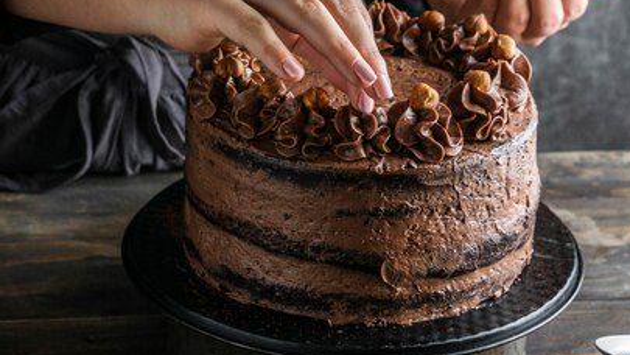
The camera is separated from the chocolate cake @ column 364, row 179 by 1.16 meters.
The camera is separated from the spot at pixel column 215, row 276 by 1.22 meters.
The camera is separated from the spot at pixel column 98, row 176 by 1.50 meters.
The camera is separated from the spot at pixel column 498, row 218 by 1.20 meters.
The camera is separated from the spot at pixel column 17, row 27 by 1.39 meters.
